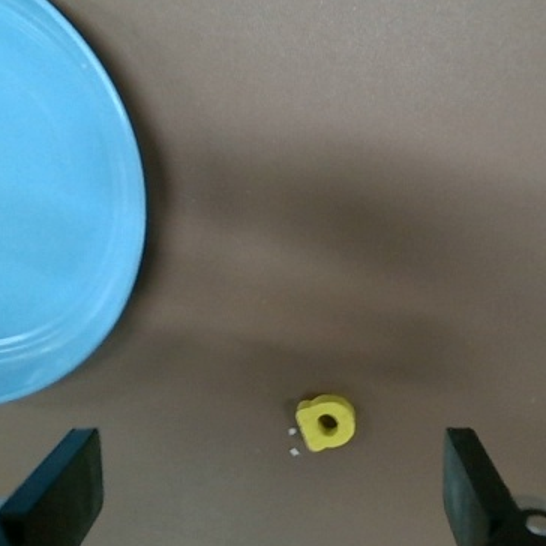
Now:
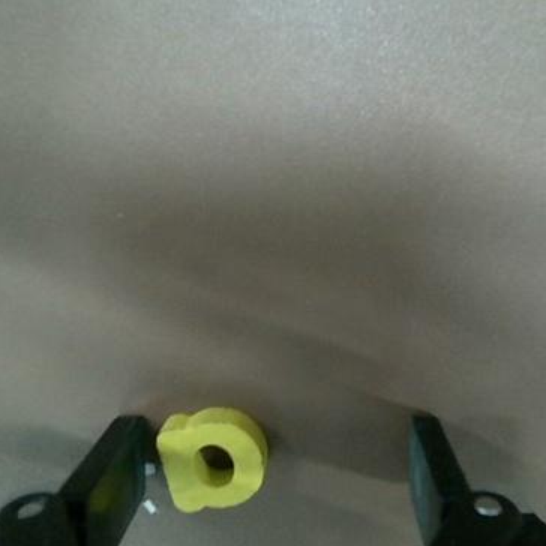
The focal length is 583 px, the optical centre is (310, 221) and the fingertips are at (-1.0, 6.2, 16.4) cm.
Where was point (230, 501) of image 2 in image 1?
[338, 443]
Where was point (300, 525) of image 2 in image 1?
[378, 454]
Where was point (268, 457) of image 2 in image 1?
[357, 417]
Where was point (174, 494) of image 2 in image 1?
[308, 442]
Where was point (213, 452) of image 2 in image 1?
[326, 417]
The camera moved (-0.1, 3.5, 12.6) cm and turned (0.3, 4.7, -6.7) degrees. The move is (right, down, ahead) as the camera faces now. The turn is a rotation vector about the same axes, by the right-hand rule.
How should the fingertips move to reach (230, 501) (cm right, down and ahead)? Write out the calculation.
In image 1: (338, 443)
Lens distortion: small
Corrected for the turn = (338, 443) rotated by (-0.3, -4.7, 6.7) degrees = (264, 446)
Parallax in y = 446 - 501 = -55 px
Pixels from centre = 446 - 221 = 225 px
Depth = (focal length * move down - pixels from centre * move ahead) / parallax = (583 * 3.5 - 225 * 12.6) / (-55) = (2040.5 - 2835) / (-55) = -794.5 / (-55) = 14.4 cm
Right of the camera = (x - centre x) * depth / focal length = (230 - 310) * 14.4 / 583 = -2.0 cm
Down from the camera = (y - centre y) * depth / focal length = (501 - 221) * 14.4 / 583 = 6.9 cm
From the fingertips = (right, down, depth) - fingertips = (-2.0, 6.9, 14.4) - (-1.0, 6.2, 16.4) = (-1.0, 0.7, -2.0) cm
If I closed now, would that point be between the fingertips? yes
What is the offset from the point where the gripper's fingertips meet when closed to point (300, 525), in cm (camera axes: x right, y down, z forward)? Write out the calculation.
In image 1: (378, 454)
Lens distortion: small
Corrected for the turn = (378, 454) rotated by (-0.3, -4.7, 6.7) degrees = (302, 460)
Parallax in y = 460 - 525 = -65 px
Pixels from centre = 460 - 221 = 239 px
Depth = (focal length * move down - pixels from centre * move ahead) / parallax = (583 * 3.5 - 239 * 12.6) / (-65) = (2040.5 - 3011.4) / (-65) = -970.9 / (-65) = 14.9 cm
Right of the camera = (x - centre x) * depth / focal length = (300 - 310) * 14.9 / 583 = -0.3 cm
Down from the camera = (y - centre y) * depth / focal length = (525 - 221) * 14.9 / 583 = 7.8 cm
From the fingertips = (right, down, depth) - fingertips = (-0.3, 7.8, 14.9) - (-1.0, 6.2, 16.4) = (0.7, 1.6, -1.5) cm
If I closed now, would that point be between the fingertips? maybe
